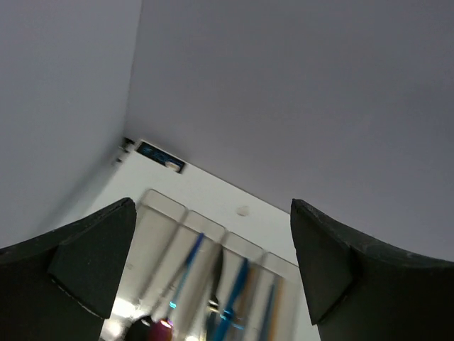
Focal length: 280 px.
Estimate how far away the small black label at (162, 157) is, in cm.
60.0
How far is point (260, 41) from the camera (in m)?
0.386
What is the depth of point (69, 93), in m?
0.342
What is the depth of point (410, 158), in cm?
44.6
